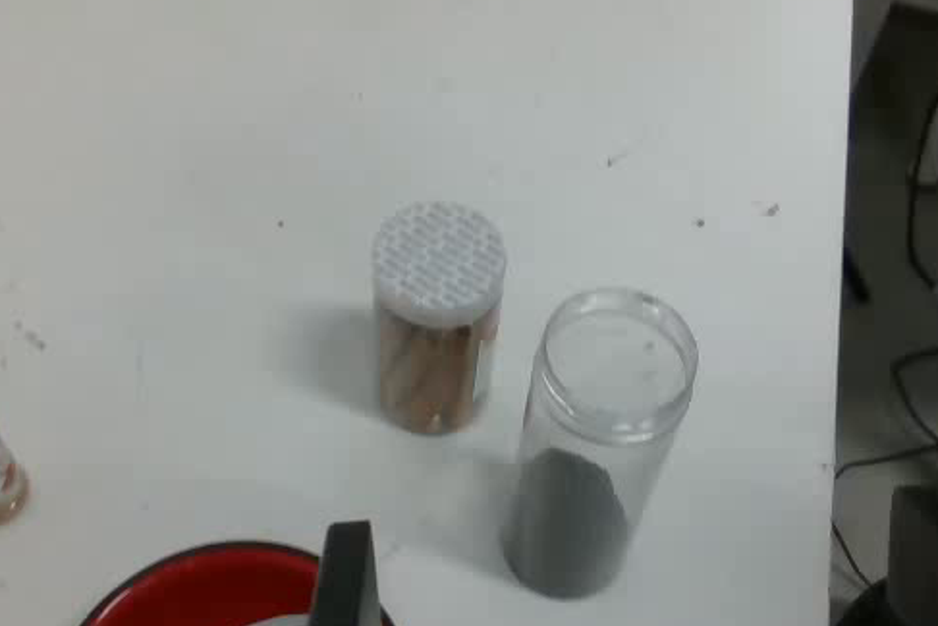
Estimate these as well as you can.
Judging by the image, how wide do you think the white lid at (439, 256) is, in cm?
Roughly 6.1 cm
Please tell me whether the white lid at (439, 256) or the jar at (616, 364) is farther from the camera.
The white lid
